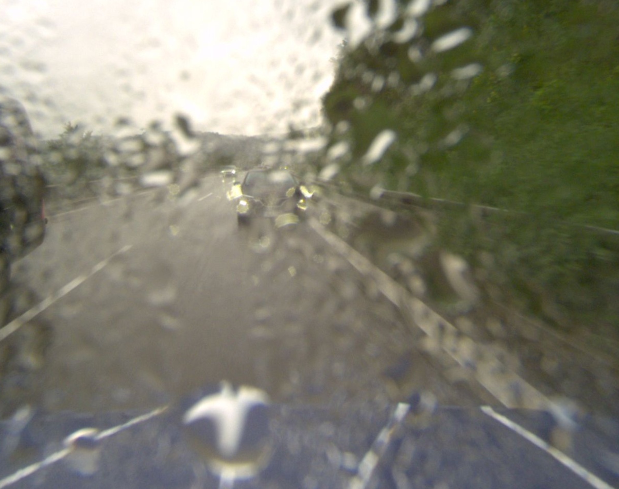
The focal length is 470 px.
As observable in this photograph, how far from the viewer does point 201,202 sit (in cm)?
2056

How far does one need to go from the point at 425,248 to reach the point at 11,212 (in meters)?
5.74

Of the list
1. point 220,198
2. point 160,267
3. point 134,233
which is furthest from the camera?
point 220,198

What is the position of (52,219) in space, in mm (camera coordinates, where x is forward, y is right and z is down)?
(14349, -8428, -752)

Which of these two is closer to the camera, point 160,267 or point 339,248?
point 160,267

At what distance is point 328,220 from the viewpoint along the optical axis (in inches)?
543

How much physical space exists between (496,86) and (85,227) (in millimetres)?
13032

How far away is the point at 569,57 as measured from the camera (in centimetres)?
1380

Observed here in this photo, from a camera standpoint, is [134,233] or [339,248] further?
[134,233]

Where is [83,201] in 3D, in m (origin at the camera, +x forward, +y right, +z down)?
(19.30, -9.95, -1.79)

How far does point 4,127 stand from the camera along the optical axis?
5.68 m

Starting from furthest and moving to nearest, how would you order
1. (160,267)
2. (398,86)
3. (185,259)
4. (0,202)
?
(398,86) → (185,259) → (160,267) → (0,202)

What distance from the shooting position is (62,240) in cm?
1000

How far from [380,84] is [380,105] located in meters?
1.84

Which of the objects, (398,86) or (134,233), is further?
(398,86)

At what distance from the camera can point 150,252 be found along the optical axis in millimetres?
9019

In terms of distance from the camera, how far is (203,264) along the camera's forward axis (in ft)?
26.1

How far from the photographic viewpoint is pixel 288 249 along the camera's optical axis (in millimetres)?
9216

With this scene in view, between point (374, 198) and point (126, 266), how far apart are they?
6.13 m

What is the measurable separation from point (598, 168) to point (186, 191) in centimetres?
2374

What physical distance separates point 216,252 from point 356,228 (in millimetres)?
3698

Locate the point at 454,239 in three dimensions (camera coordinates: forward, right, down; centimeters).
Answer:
(688, 194, -11)

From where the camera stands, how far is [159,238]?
10.5m
